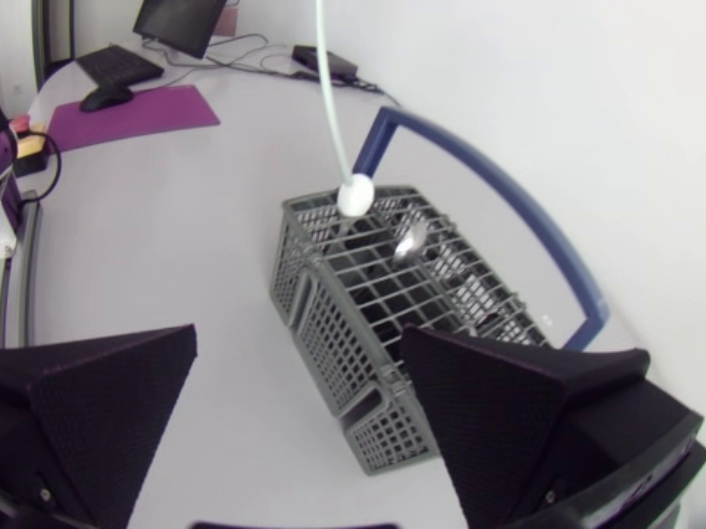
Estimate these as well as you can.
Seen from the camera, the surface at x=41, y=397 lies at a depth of 2.8 cm.
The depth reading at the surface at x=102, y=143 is 41.9 cm.
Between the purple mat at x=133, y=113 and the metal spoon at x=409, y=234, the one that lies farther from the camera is the purple mat.
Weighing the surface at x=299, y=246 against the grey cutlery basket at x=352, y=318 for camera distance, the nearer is the grey cutlery basket at x=352, y=318.
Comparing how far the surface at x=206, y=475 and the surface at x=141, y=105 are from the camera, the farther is the surface at x=141, y=105.
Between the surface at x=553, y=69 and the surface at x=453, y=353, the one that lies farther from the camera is the surface at x=553, y=69.
